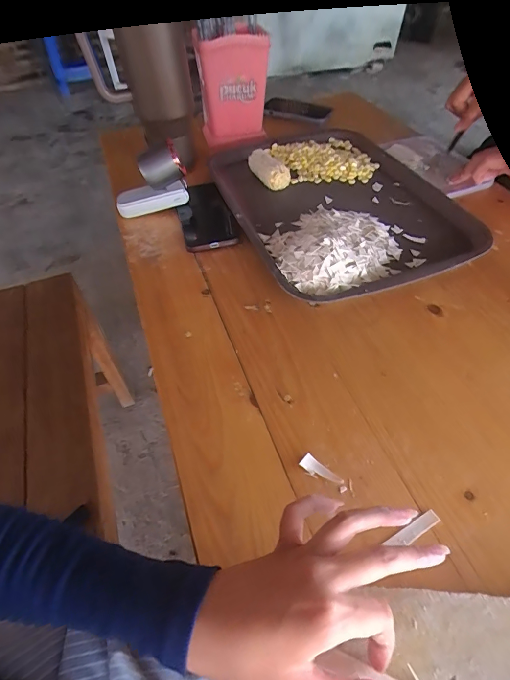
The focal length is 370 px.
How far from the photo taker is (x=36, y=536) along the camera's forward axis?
0.891ft

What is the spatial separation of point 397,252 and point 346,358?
18.8 centimetres

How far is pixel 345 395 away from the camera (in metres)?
0.367

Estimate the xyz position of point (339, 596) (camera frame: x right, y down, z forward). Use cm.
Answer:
(4.8, 14.5, 21.0)

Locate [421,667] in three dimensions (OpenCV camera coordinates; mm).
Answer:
(104, 204, 232)

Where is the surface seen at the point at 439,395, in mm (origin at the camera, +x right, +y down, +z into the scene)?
(180, 54, 363)

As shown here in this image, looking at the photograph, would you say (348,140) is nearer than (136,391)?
Yes

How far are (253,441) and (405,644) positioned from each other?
176 millimetres

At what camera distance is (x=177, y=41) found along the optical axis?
52.1 centimetres

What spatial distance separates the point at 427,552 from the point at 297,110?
87.3 cm

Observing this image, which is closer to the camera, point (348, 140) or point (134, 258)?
point (134, 258)

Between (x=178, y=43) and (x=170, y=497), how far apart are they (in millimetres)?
991

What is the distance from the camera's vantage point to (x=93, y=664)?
1.007ft

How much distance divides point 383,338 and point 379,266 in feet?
0.366

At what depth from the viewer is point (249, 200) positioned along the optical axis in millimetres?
564

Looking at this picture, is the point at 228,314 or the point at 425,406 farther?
the point at 228,314

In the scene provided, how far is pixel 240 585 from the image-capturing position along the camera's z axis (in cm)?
23.1

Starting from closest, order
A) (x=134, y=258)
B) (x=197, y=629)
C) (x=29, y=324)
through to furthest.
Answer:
(x=197, y=629) → (x=134, y=258) → (x=29, y=324)

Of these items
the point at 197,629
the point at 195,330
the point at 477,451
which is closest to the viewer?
the point at 197,629

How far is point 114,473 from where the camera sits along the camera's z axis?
3.541 feet

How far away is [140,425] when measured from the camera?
3.686 ft

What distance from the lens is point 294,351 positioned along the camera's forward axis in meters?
0.399

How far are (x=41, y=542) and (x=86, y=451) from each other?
31.5 centimetres
